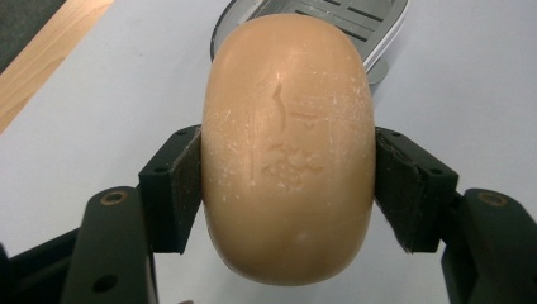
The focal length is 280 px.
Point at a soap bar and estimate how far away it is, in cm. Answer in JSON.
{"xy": [288, 126], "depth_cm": 8.1}
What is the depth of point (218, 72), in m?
0.093
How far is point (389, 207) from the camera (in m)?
0.090
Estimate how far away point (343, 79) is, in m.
0.087
